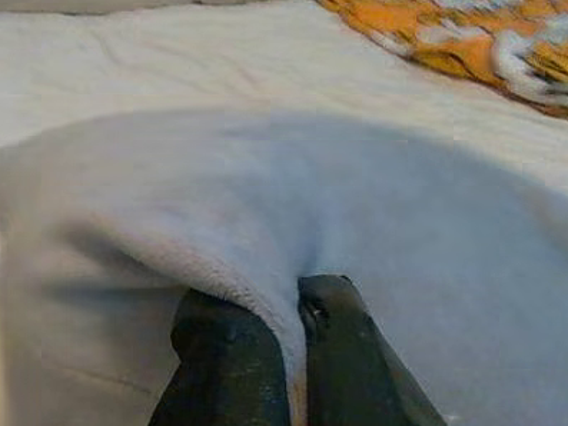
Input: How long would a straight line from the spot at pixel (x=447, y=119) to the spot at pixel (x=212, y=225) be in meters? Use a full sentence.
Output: As the crow flies, the spot at pixel (x=447, y=119) to the spot at pixel (x=212, y=225) is 0.727 metres.
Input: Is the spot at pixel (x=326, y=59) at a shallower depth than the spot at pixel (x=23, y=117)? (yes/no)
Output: no
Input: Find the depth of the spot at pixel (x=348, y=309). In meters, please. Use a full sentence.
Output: The picture puts the spot at pixel (x=348, y=309) at a depth of 0.080 metres.
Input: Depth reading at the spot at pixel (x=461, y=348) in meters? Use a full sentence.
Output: Along the camera's viewing axis, the spot at pixel (x=461, y=348) is 0.112 metres out.
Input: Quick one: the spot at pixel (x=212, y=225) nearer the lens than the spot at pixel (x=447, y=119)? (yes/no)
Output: yes
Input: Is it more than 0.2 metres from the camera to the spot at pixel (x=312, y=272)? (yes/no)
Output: no
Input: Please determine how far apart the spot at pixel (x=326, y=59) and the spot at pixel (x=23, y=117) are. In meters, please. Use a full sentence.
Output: Measured in 3D, the distance from the spot at pixel (x=326, y=59) to the spot at pixel (x=23, y=117) is 0.470 metres.
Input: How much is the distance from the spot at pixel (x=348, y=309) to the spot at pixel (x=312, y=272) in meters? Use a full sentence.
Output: In the real scene, the spot at pixel (x=348, y=309) and the spot at pixel (x=312, y=272) are separated by 0.025 metres, point to point.
